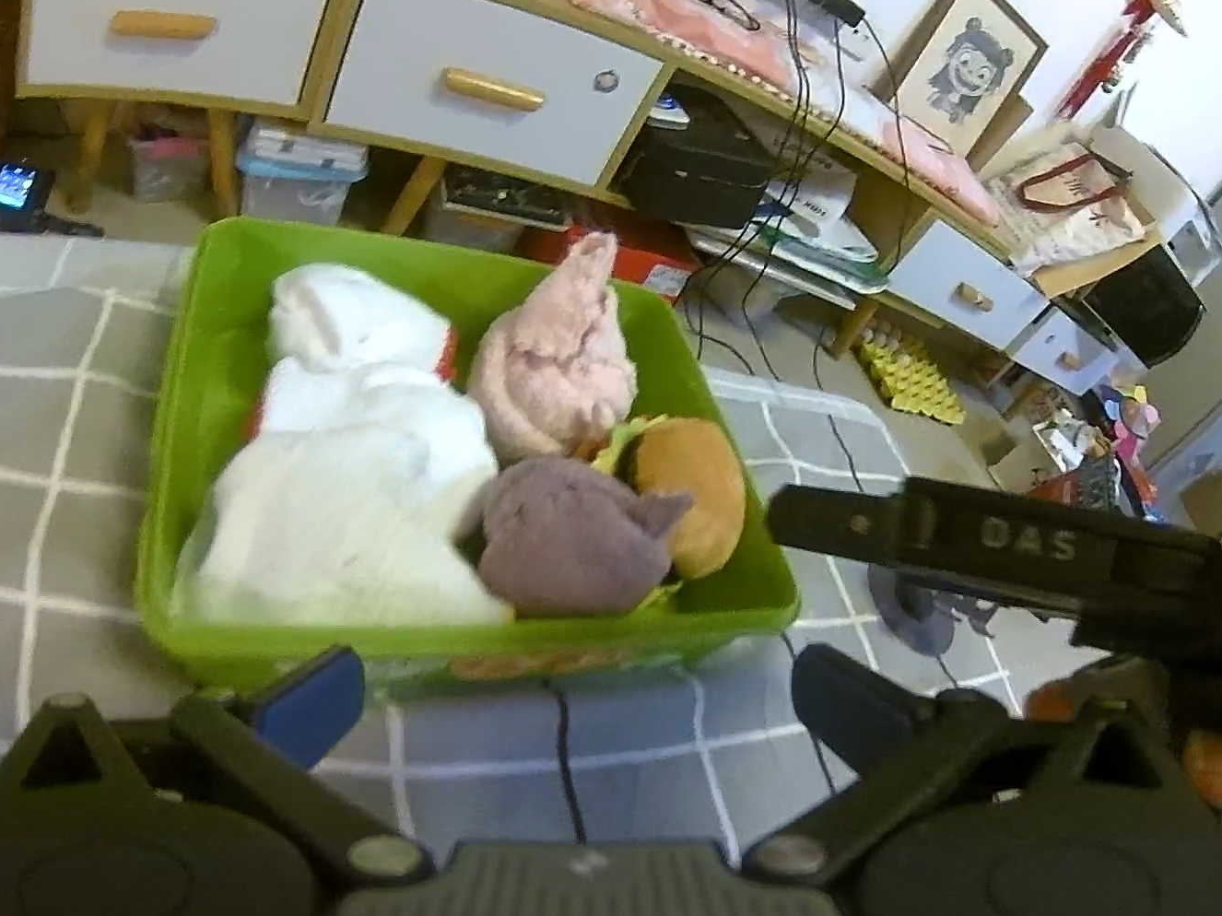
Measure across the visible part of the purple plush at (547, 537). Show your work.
Physical size ~ 6.8 cm
Edges: (484, 518), (665, 574)
Size in pixels = sqrt((665 - 484)**2 + (574 - 518)**2) = 189 px
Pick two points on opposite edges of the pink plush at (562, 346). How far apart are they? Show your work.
Physical size ~ 7.2 cm
Edges: (475, 358), (623, 338)
Size in pixels = sqrt((623 - 475)**2 + (358 - 338)**2) = 149 px
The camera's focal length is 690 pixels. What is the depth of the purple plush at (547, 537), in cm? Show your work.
Depth = focal length * physical size / size in pixels = 690 * 6.8 / 189 = 24.8 cm
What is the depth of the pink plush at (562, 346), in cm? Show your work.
Depth = focal length * physical size / size in pixels = 690 * 7.2 / 149 = 33.3 cm
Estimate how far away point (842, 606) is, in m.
0.39
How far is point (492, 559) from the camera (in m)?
0.24
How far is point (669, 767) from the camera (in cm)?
28.1
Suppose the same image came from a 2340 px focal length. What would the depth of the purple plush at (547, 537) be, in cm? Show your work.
Depth = focal length * physical size / size in pixels = 2340 * 6.8 / 189 = 84.2 cm
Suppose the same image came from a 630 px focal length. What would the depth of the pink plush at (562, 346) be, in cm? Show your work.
Depth = focal length * physical size / size in pixels = 630 * 7.2 / 149 = 30.4 cm
